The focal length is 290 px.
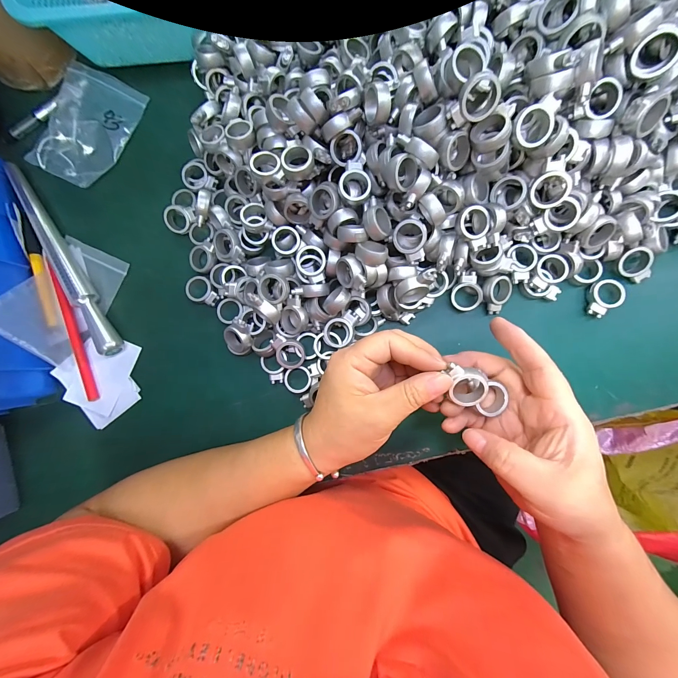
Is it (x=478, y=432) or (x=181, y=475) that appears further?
(x=181, y=475)

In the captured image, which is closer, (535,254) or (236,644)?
(236,644)

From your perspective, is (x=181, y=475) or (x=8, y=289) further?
(x=8, y=289)

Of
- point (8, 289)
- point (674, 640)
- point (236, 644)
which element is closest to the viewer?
point (236, 644)

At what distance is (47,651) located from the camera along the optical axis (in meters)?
0.11

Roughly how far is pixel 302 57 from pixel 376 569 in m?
0.42

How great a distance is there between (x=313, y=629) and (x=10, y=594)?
136mm

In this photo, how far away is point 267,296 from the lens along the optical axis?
264 millimetres

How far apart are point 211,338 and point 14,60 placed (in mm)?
337

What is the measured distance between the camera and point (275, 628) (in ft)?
0.44

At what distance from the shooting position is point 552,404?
0.607ft

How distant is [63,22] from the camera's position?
0.27m

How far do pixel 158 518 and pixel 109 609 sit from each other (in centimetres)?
8.0

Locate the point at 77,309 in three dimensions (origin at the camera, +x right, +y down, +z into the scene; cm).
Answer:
(-26.0, -2.9, 29.1)

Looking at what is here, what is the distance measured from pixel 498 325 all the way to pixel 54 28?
469 millimetres

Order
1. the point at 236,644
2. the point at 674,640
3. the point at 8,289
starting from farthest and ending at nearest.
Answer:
1. the point at 8,289
2. the point at 674,640
3. the point at 236,644

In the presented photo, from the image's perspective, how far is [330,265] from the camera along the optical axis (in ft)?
0.84

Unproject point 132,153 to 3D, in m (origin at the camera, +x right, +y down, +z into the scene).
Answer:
(-0.221, -0.199, 0.314)

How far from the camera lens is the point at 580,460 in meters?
0.17

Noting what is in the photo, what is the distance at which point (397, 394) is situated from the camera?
0.629 feet

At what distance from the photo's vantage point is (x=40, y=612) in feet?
0.40

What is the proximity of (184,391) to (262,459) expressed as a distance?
129 millimetres

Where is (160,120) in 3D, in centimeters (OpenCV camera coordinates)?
(-19.2, -23.6, 31.5)
